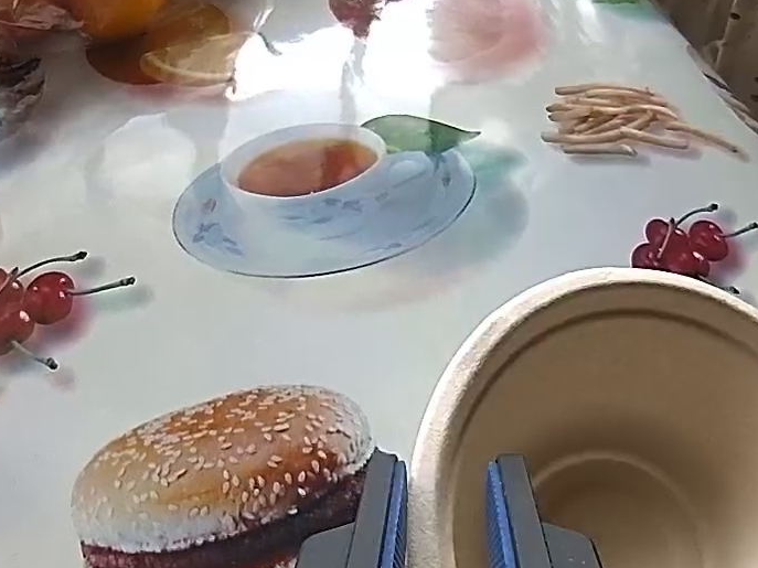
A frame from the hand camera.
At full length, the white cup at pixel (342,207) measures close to 7.3 centimeters.
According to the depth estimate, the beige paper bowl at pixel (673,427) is 17.7 centimeters from the camera.
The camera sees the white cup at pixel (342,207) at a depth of 23.4 centimeters.
